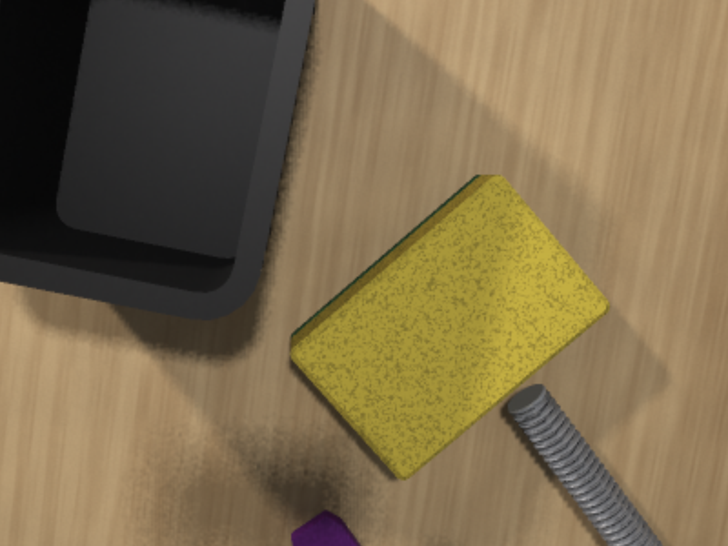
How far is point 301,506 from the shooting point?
29.7cm

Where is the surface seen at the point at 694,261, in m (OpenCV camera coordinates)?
(0.117, -0.004, 0.298)

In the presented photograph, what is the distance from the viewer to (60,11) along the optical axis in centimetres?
23.5

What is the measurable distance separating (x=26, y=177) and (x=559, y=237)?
18.2 cm

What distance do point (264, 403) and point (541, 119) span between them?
0.463 ft

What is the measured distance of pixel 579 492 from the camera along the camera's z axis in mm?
287

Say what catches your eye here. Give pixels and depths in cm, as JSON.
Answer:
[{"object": "sponge", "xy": [446, 324], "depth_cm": 26.4}, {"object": "bolt", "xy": [617, 517], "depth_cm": 28.8}, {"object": "bin", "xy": [133, 59], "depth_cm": 26.8}]

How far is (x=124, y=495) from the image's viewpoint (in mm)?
290

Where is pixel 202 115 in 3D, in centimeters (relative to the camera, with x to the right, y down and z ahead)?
(-5.6, -5.5, 27.2)

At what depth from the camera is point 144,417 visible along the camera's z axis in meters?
0.287

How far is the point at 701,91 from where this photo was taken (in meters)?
0.291

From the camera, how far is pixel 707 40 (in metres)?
0.289

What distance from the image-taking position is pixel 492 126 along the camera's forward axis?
0.285m

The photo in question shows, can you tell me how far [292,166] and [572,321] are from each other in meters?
0.107
